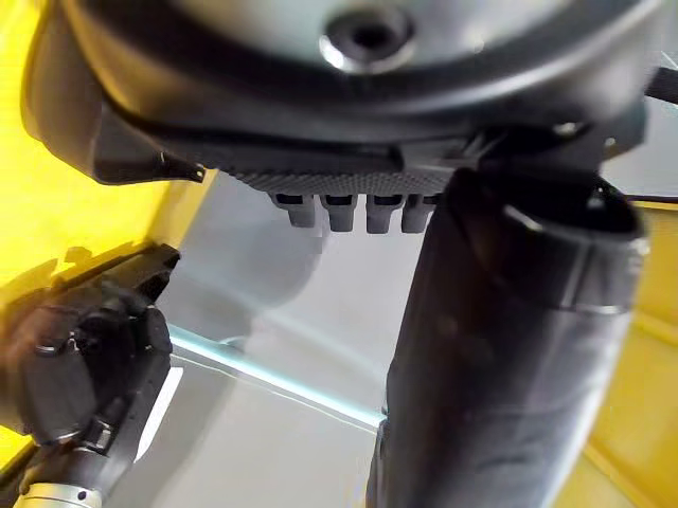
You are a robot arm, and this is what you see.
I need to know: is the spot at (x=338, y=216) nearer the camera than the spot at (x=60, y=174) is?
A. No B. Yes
B
